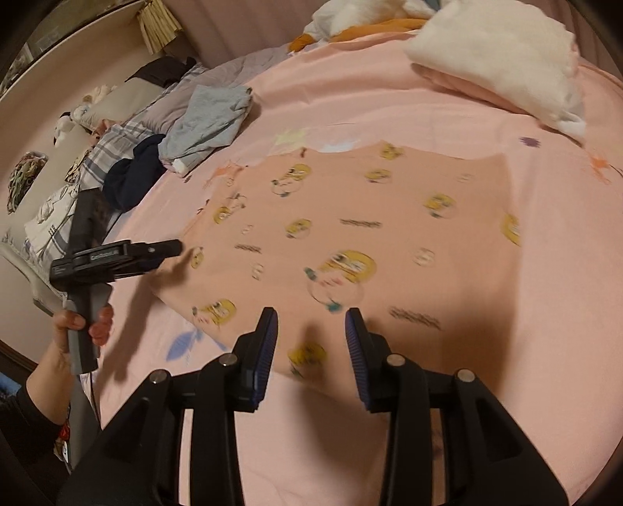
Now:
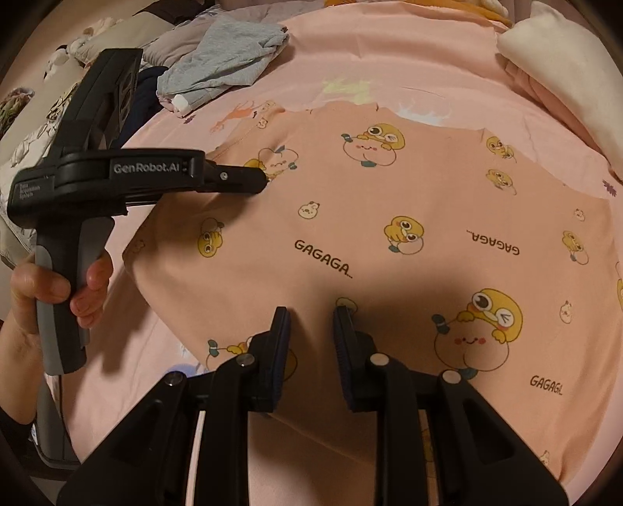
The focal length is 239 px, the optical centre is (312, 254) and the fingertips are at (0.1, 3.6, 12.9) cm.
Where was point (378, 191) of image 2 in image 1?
[289, 209]
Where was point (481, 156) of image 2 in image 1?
[373, 163]
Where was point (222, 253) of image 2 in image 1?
[206, 262]
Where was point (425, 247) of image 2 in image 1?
[310, 234]
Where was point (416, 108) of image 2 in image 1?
[336, 141]
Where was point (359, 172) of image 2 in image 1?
[279, 201]
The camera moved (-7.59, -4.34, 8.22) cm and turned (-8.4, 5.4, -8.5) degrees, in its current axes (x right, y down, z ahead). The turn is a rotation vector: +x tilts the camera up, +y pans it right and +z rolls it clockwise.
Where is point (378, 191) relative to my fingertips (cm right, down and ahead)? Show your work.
In image 1: (289, 209)
Lens distortion: small
Corrected for the turn = (289, 209) rotated by (8.4, -5.4, 8.5) degrees = (275, 166)
Disparity in x = 275 - 378 = -103 px
Pixels from centre = 275 - 312 = -37 px
Depth = (focal length * move right - pixels from centre * move ahead) / disparity = (239 * (-7.59) - (-37) * 8.22) / (-103) = (-1814.01 - (-304.14)) / (-103) = -1509.87 / (-103) = 14.7 cm
Right of the camera ≈ 4.2 cm
Down from the camera ≈ -4.1 cm
Offset = (right, down, depth) - fingertips = (4.2, -4.1, 14.7) - (0.1, 3.6, 12.9) = (4.1, -7.7, 1.8) cm
Between the fingers? no
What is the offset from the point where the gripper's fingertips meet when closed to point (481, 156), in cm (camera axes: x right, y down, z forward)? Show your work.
In image 1: (373, 163)
Lens distortion: too large to triangulate
Depth by eye ≈ 14.3 cm
Right of the camera ≈ 13.4 cm
Down from the camera ≈ -7.8 cm
Offset = (right, down, depth) - fingertips = (13.4, -7.8, 14.3) - (0.1, 3.6, 12.9) = (13.3, -11.4, 1.4) cm
Between the fingers? no
